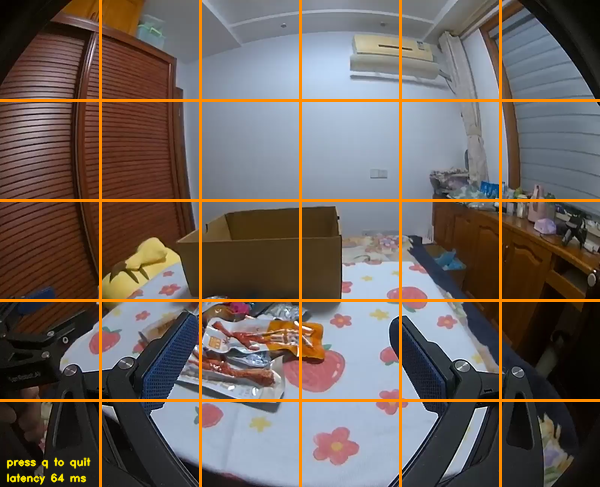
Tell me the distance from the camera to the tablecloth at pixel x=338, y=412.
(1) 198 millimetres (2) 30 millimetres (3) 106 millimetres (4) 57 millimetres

1

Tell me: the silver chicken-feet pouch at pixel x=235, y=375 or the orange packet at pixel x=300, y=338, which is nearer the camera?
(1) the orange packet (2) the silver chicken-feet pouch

2

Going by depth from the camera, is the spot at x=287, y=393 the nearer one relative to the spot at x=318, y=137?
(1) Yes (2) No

1

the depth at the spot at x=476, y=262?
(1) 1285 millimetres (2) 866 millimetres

1

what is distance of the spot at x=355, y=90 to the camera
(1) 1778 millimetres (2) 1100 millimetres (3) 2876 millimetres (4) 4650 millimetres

1

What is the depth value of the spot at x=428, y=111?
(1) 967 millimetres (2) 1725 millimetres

2

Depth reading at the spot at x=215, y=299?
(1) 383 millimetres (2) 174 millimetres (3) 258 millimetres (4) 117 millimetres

1

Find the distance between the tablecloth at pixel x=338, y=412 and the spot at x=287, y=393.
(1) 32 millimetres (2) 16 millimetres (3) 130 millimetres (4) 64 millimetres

4

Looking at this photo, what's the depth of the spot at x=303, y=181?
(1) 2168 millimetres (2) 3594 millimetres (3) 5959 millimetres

1

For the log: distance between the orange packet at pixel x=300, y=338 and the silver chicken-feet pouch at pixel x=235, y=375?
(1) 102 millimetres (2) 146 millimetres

1

